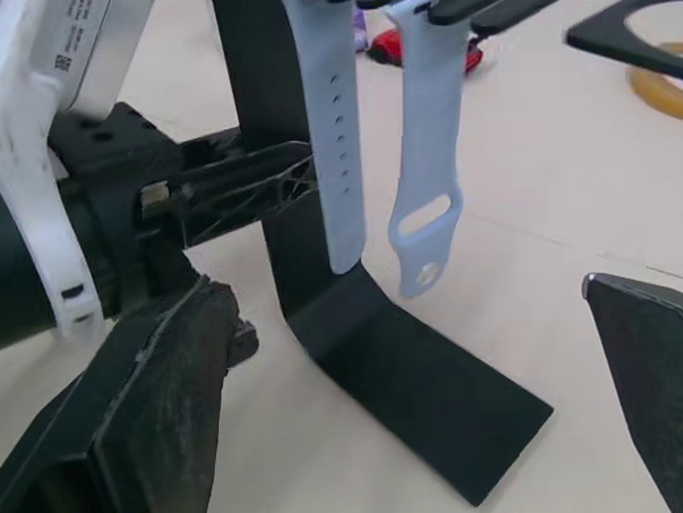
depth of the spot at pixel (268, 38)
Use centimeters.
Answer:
14.8 centimeters
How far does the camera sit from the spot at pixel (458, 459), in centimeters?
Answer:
20.7 centimeters
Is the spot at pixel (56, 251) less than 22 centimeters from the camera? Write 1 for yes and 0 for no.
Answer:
1
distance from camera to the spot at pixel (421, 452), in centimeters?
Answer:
21.0 centimeters
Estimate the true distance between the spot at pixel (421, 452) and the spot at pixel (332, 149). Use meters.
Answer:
0.124 meters
